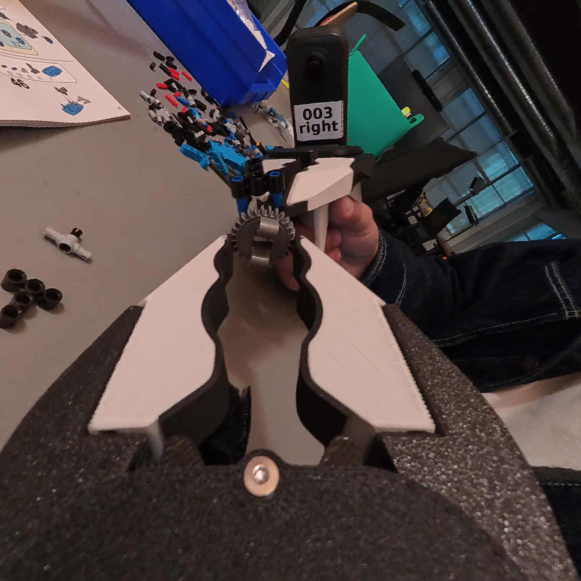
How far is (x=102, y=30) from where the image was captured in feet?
1.00

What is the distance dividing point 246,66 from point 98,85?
9.44 inches

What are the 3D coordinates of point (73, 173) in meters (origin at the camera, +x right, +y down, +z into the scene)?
(-0.140, -0.076, 0.189)

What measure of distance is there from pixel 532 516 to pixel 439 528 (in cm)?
1.8

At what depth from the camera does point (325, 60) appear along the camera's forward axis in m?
0.22

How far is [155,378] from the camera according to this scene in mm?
71

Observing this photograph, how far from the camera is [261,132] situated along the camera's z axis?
1.812ft

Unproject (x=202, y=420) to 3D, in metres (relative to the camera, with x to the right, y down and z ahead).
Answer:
(-0.020, 0.028, 0.071)

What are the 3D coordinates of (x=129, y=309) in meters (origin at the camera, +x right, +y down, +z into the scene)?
(-0.046, 0.005, 0.088)

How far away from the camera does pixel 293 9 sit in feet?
8.52

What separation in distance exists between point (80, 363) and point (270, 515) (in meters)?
0.06

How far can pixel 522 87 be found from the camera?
15.096 ft

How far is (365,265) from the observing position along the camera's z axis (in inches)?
12.43

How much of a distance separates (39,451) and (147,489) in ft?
0.08

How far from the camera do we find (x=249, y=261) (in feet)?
0.45

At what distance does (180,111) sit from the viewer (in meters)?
0.34

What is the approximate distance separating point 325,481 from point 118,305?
0.16 meters
